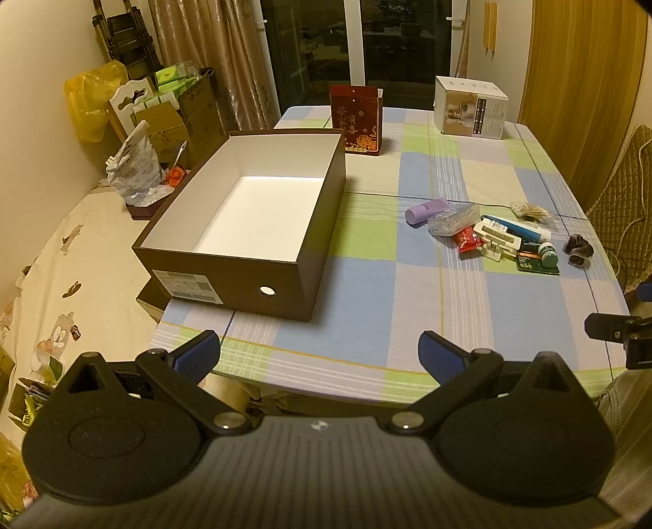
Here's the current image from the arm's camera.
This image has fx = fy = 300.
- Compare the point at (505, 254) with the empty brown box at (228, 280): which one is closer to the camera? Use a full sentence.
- Of the empty brown box at (228, 280) and the point at (505, 254), the one nearer the lens is the empty brown box at (228, 280).
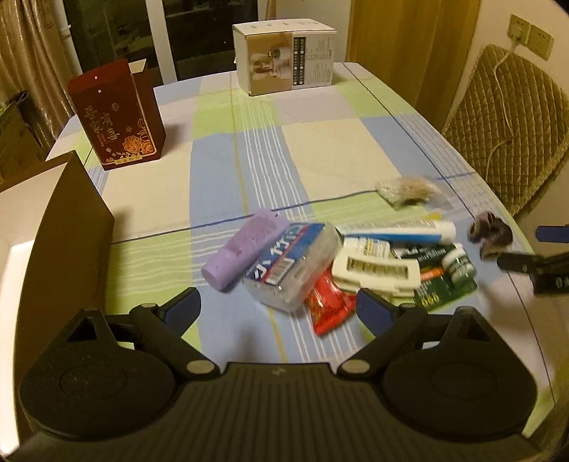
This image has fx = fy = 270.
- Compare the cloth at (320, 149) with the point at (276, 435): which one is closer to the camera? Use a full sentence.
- Of the point at (276, 435) and the cloth at (320, 149), the one nearer the lens is the point at (276, 435).
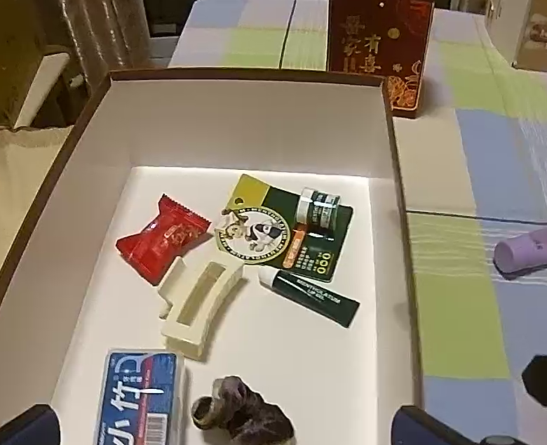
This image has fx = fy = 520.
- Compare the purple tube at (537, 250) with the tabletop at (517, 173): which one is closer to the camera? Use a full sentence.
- Of the tabletop at (517, 173) and the purple tube at (537, 250), the one nearer the lens is the purple tube.
